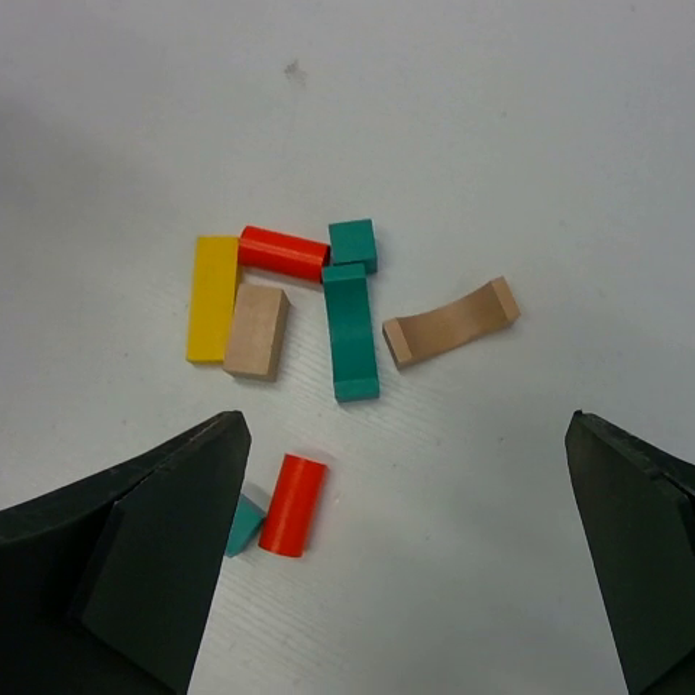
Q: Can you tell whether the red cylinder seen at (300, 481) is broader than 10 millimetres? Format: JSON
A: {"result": true}
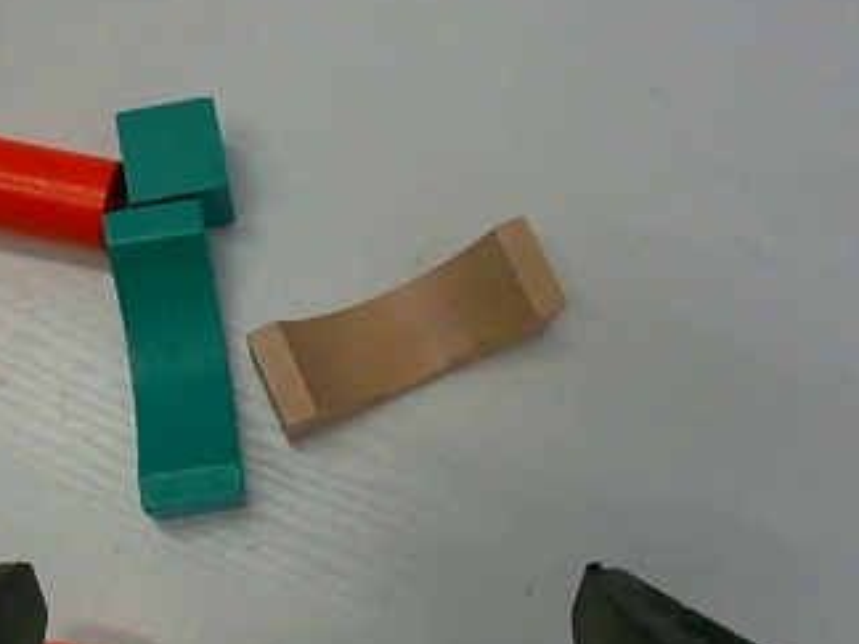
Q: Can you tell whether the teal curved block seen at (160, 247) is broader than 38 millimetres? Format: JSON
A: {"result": false}
